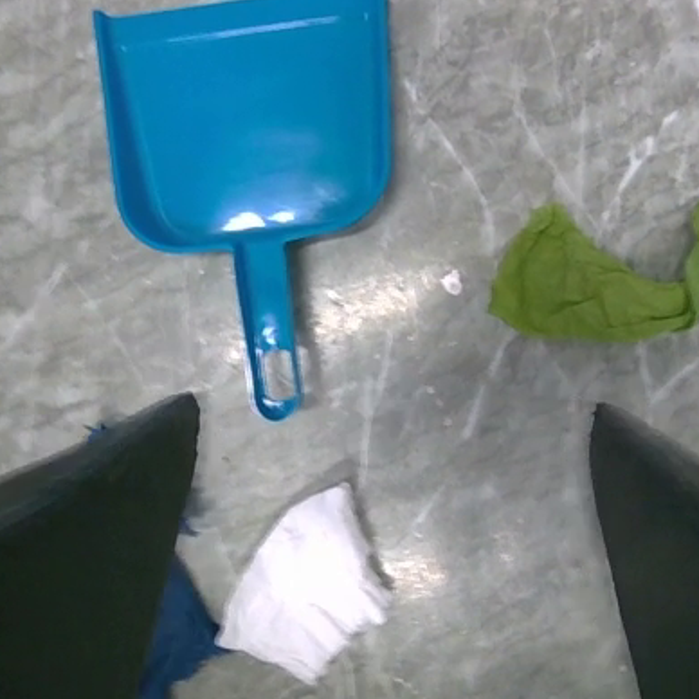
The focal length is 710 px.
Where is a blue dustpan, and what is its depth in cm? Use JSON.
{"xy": [247, 121], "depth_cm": 30.9}
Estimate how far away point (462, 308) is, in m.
0.311
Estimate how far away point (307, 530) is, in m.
0.304
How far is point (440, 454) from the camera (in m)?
0.314
